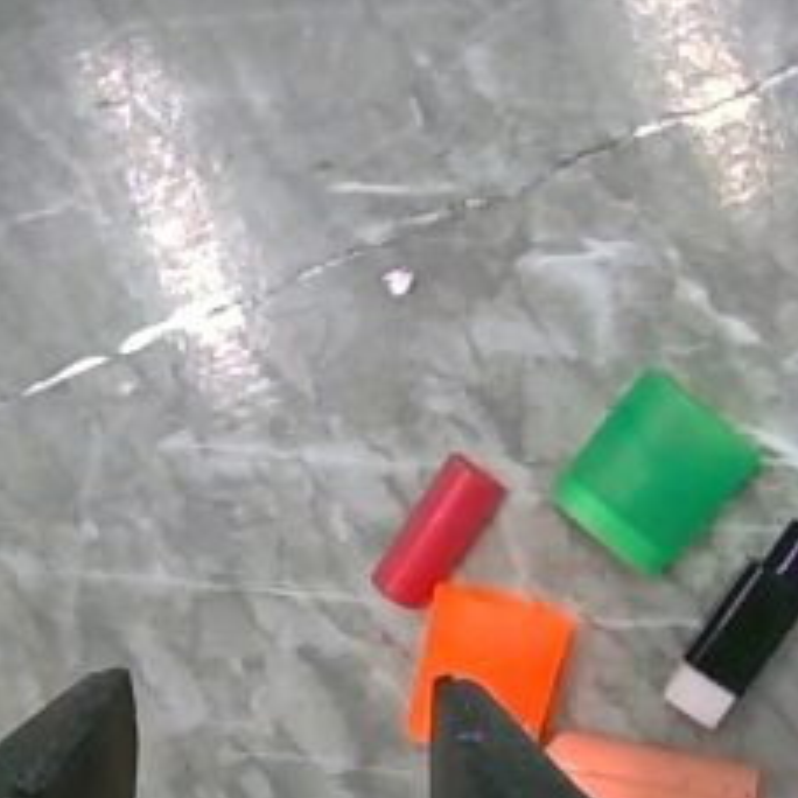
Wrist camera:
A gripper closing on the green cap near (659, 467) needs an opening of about 3.1 cm.
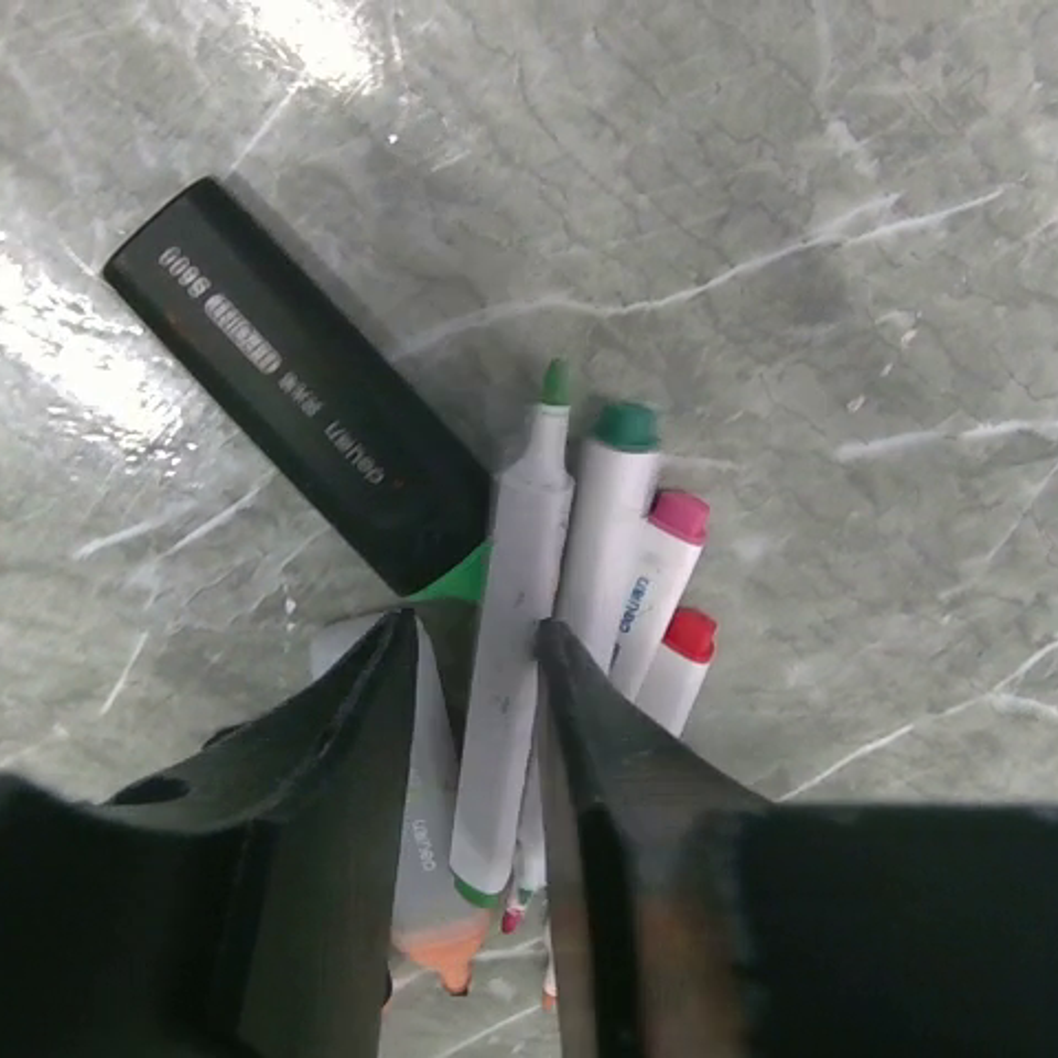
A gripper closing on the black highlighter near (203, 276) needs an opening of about 2.5 cm.
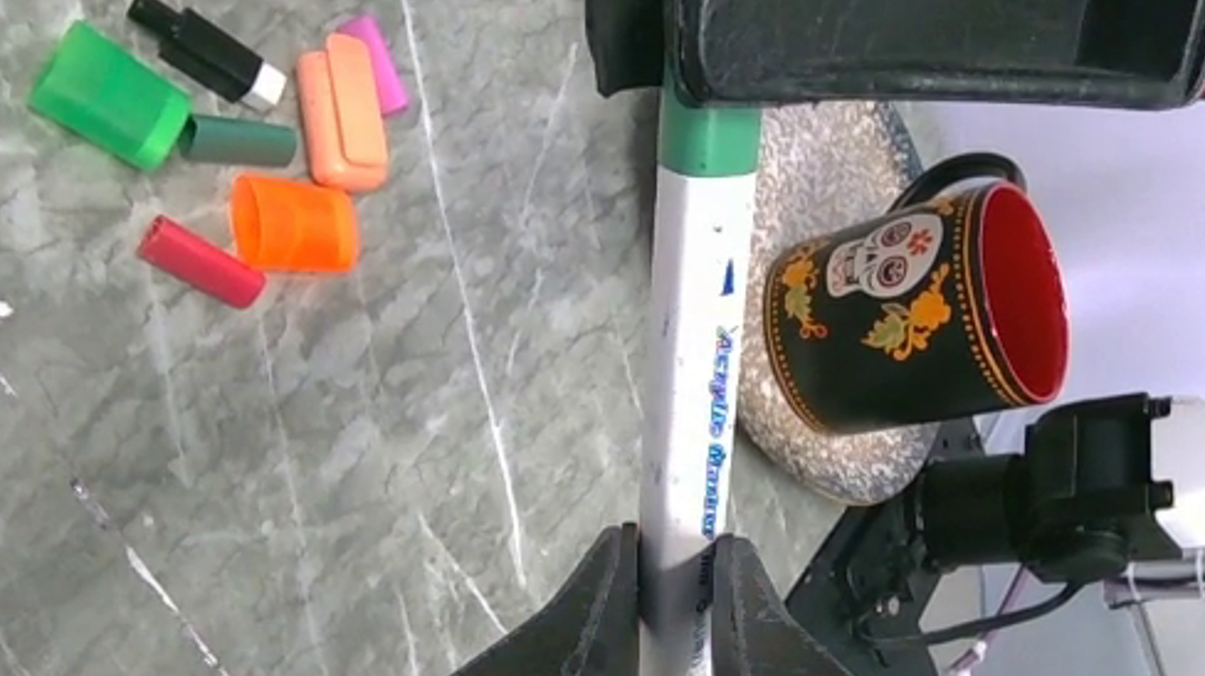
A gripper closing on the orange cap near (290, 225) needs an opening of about 3.4 cm.
